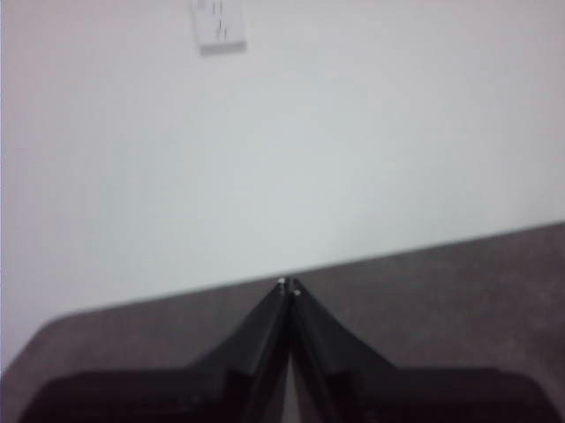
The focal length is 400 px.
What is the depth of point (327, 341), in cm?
8.9
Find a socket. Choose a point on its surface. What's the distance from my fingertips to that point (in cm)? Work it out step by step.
Where the fingertips would meet: at (288, 292), depth ≈ 13.3 cm
Socket: at (218, 21), depth ≈ 73.1 cm
Ahead = object depth - fingertip depth = 73.1 - 13.3 = 59.8 cm
Right of the fingertips ≈ -12.8 cm
Down from the fingertips ≈ -37.4 cm
Total distance = √(ahead² + right² + down²) = √(59.8² + (-12.8)² + (-37.4)²) = 71.7 cm
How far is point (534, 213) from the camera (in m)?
0.96
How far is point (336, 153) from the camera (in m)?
0.83
